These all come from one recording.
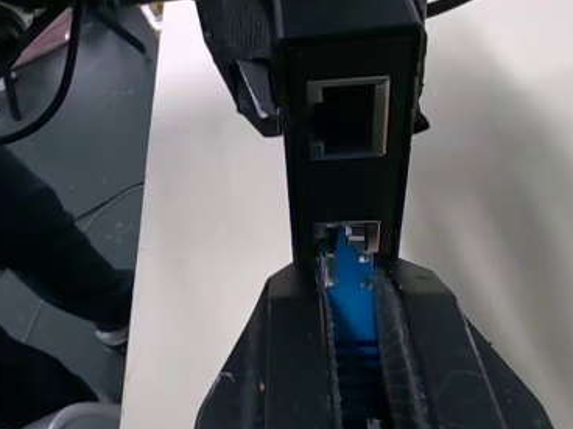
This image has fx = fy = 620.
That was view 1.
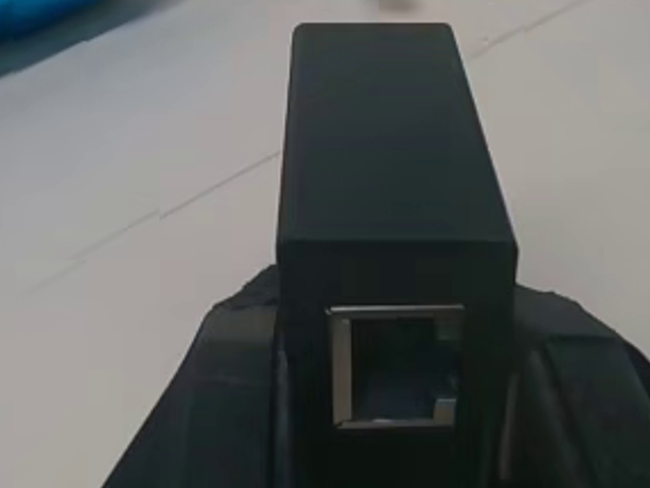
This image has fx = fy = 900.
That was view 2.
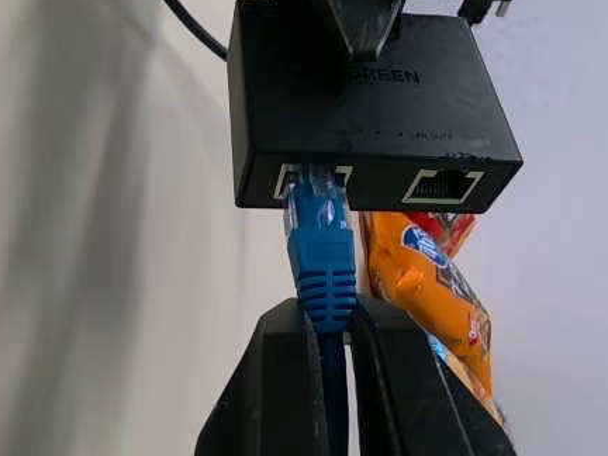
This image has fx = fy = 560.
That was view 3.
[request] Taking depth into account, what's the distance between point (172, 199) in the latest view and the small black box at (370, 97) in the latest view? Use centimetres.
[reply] 14.5 centimeters
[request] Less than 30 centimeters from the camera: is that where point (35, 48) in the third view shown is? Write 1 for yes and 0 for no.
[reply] 1
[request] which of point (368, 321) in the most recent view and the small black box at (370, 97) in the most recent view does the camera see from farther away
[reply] the small black box at (370, 97) in the most recent view
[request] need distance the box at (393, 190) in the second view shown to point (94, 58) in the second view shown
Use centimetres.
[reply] 21.4 centimeters
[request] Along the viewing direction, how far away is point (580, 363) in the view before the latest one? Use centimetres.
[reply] 7.3 centimeters
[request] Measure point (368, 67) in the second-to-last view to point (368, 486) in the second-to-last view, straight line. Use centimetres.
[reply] 4.4 centimeters
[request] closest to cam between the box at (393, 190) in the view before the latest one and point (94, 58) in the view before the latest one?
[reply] the box at (393, 190) in the view before the latest one
